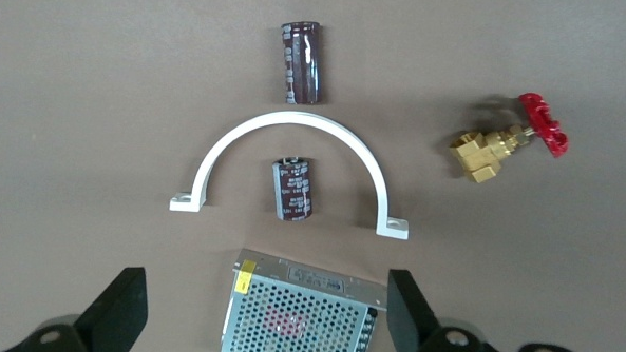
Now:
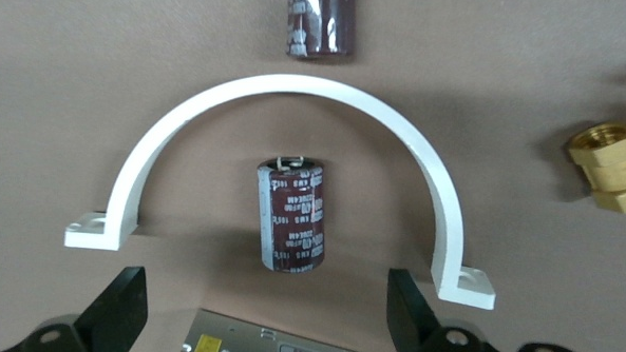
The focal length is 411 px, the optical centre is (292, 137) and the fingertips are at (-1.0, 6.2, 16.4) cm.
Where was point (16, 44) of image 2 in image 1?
[133, 100]
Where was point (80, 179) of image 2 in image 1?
[174, 174]
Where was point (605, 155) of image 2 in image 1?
[463, 150]
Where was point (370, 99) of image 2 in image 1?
[330, 126]
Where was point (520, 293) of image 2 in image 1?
[423, 229]
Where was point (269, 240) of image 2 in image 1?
[280, 203]
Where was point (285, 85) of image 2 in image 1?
[285, 119]
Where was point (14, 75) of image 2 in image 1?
[133, 117]
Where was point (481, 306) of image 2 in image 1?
[401, 237]
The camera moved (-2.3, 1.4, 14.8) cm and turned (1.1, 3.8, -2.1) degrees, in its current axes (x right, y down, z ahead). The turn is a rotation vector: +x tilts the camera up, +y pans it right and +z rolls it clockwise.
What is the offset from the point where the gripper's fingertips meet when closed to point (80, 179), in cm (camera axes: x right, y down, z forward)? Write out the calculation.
Same point in image 1: (174, 174)
Lens distortion: small
Corrected for the turn = (174, 174) rotated by (-1.1, -3.8, 2.1) degrees = (142, 178)
Shift in x = 142 - 80 = 62 px
Pixels from centre = 142 - 292 = -150 px
Depth = (focal length · move right - pixels from centre · move ahead) / shift = (411 · (-2.3) - (-150) · 14.8) / 62 = (-945.3 - (-2220)) / 62 = 1274.7 / 62 = 20.6 cm
Right of the camera = (x - centre x) · depth / focal length = (80 - 292) · 20.6 / 411 = -10.6 cm
Down from the camera = (y - centre y) · depth / focal length = (179 - 137) · 20.6 / 411 = 2.1 cm
Offset = (right, down, depth) - fingertips = (-10.6, 2.1, 20.6) - (-1.0, 6.2, 16.4) = (-9.6, -4.1, 4.2) cm
Between the fingers? no
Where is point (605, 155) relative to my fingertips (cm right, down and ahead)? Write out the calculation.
Same point in image 1: (463, 150)
Lens distortion: small
Corrected for the turn = (463, 150) rotated by (-1.1, -3.8, 2.1) degrees = (431, 163)
Shift in x = 431 - 605 = -174 px
Pixels from centre = 431 - 292 = 139 px
Depth = (focal length · move right - pixels from centre · move ahead) / shift = (411 · (-2.3) - 139 · 14.8) / (-174) = (-945.3 - 2057.2) / (-174) = -3002.5 / (-174) = 17.3 cm
Right of the camera ≈ 13.4 cm
Down from the camera ≈ 0.8 cm
Offset = (right, down, depth) - fingertips = (13.4, 0.8, 17.3) - (-1.0, 6.2, 16.4) = (14.4, -5.4, 0.9) cm
Between the fingers? no
